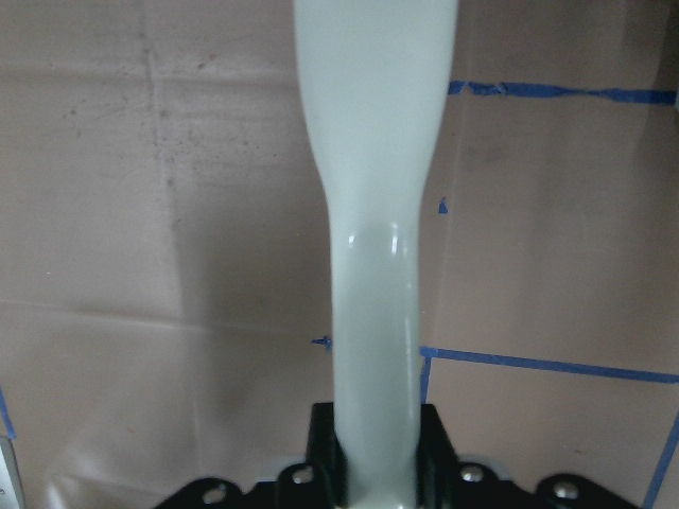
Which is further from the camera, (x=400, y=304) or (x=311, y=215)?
(x=311, y=215)

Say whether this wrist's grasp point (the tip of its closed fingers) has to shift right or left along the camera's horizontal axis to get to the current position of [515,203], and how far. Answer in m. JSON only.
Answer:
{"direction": "right", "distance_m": 0.129}

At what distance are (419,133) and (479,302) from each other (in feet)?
1.083

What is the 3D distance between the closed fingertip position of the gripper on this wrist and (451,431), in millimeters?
368

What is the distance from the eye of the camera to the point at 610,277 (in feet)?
1.354

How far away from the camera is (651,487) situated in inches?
19.00

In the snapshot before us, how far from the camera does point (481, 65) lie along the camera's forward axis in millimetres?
370

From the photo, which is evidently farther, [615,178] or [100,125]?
[100,125]

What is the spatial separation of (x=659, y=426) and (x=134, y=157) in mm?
543

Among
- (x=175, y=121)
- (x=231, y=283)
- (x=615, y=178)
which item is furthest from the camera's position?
(x=231, y=283)

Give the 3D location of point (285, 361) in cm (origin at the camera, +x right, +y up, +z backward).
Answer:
(-5.7, -10.6, -49.6)

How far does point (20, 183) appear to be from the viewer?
471 millimetres

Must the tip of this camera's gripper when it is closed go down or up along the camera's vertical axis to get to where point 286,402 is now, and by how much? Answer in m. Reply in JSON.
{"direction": "down", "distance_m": 0.096}

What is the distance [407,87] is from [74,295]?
0.487 meters

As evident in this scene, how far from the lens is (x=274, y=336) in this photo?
488mm

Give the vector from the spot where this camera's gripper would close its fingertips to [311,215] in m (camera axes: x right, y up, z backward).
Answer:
(-0.040, 0.093, -0.274)

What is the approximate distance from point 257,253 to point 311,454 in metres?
0.344

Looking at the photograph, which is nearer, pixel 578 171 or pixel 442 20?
pixel 442 20

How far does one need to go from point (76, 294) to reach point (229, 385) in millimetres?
183

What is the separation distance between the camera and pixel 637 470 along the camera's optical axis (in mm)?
477

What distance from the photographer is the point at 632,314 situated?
0.422m

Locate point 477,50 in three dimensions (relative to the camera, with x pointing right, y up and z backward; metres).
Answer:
(0.101, 0.154, -0.367)

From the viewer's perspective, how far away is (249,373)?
0.509 m

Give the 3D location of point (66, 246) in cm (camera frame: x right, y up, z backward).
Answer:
(-27.4, 1.0, -48.9)

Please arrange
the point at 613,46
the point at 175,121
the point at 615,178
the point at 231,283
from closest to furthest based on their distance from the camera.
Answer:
1. the point at 613,46
2. the point at 615,178
3. the point at 175,121
4. the point at 231,283

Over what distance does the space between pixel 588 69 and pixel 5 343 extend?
2.075 feet

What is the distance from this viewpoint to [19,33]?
418 mm
